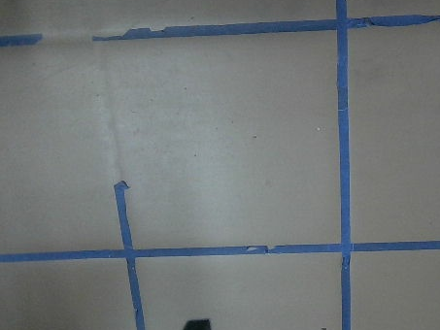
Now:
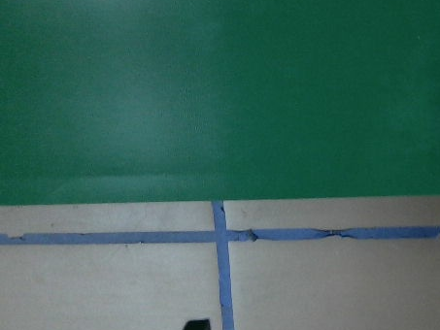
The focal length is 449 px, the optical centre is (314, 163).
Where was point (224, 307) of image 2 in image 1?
[340, 88]
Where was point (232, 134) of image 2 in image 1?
out of view
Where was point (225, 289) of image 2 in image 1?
[343, 72]
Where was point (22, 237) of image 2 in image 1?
[164, 30]
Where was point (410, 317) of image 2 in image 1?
out of view
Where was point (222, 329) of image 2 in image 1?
[338, 108]
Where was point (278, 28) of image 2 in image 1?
out of view
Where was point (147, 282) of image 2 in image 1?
[274, 69]
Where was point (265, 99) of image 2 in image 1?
out of view
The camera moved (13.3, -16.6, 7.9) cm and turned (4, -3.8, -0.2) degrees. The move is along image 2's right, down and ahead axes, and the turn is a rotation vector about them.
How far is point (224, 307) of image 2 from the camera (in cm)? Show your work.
Same point in image 1: (340, 88)
Lens distortion: small
Corrected for the turn = (340, 88) rotated by (-4, 3.8, 0.2) degrees = (370, 120)
Shift in y = 120 - 307 = -187 px
Pixels from centre = 120 - 163 = -43 px
Depth = (focal length × move down - pixels from centre × move ahead) / shift = (449 × (-16.6) - (-43) × 7.9) / (-187) = (-7453.4 - (-339.7)) / (-187) = -7113.7 / (-187) = 38.0 cm
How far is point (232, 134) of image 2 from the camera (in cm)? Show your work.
Same point in image 1: out of view, so can't triangulate
Depth by eye ≈ 28.9 cm
